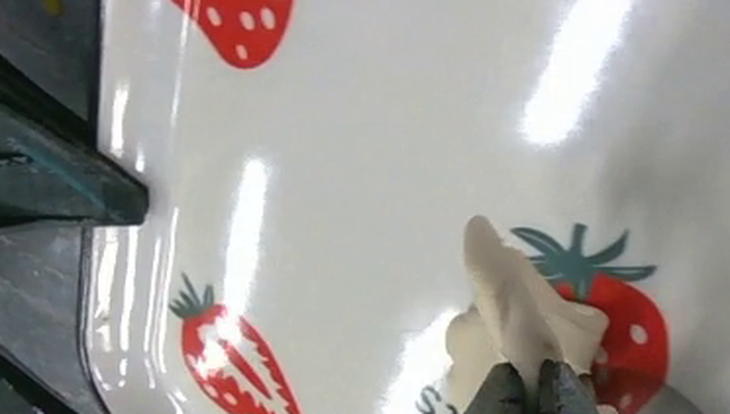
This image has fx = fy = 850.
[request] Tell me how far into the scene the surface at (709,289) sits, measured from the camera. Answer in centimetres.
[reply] 17.8 centimeters
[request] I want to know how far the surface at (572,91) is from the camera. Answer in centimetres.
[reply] 18.4 centimeters
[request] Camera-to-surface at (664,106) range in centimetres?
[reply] 17.2 centimeters
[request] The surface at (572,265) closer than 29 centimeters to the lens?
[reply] yep
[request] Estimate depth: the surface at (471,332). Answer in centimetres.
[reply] 22.6 centimeters
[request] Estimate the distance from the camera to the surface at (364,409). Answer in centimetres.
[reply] 26.7 centimeters
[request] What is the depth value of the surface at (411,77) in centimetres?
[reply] 21.0 centimeters
